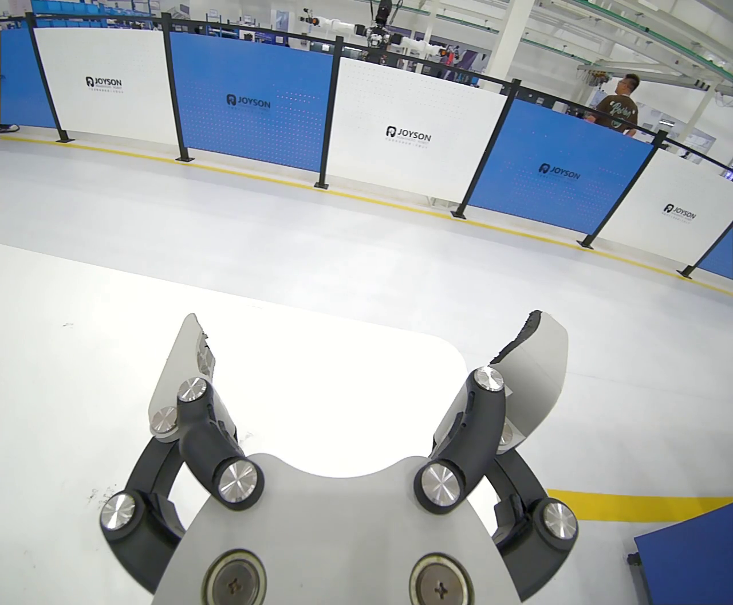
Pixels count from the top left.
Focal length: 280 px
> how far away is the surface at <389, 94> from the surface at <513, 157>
roughly 1.25 metres
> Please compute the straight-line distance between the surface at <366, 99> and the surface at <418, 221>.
roughly 1.12 metres
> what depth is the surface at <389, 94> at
roughly 2.23 metres
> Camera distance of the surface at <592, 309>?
roughly 1.91 metres
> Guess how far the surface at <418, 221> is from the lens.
roughly 2.42 metres
